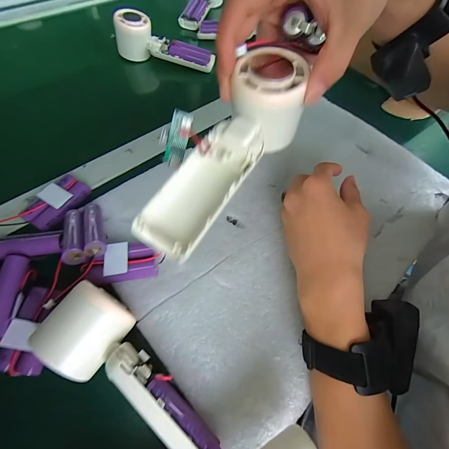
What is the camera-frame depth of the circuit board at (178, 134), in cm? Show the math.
Edges: (183, 110), (169, 166)
Real size across the line of sight: about 4.3 cm
Size in the image = sqrt((183 - 169)^2 + (166 - 110)^2) = 58 px
Focal length: about 260 px
Depth = focal length * real size / size in the image = 260 * 4.3 / 58 = 19.3 cm
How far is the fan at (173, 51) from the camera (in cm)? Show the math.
Edges: (113, 14), (211, 71)
Real size across the line of sight: about 18.7 cm
Size in the image = sqrt((211 - 113)^2 + (71 - 14)^2) = 113 px
Depth = focal length * real size / size in the image = 260 * 18.7 / 113 = 43.0 cm
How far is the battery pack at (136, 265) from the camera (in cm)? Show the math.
Edges: (89, 270), (162, 259)
Real size across the line of sight: about 6.9 cm
Size in the image = sqrt((162 - 89)^2 + (270 - 259)^2) = 74 px
Depth = focal length * real size / size in the image = 260 * 6.9 / 74 = 24.2 cm
